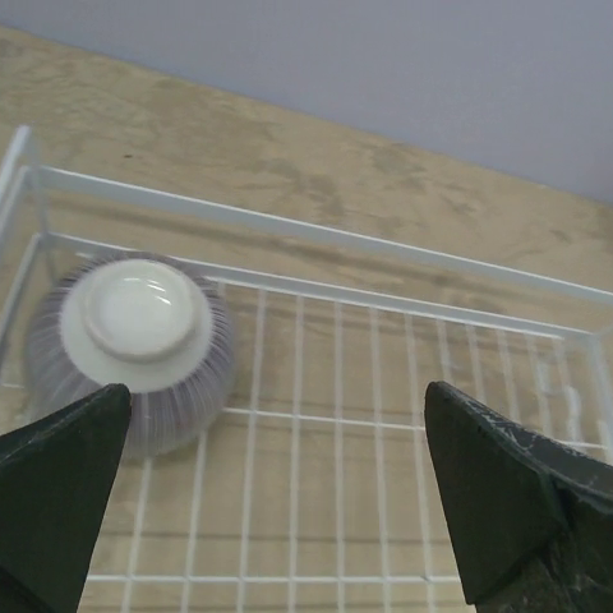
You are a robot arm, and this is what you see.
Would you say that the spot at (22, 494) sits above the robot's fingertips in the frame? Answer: no
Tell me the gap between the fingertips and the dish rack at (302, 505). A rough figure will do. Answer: approximately 189 mm
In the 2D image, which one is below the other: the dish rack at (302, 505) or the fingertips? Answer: the dish rack at (302, 505)
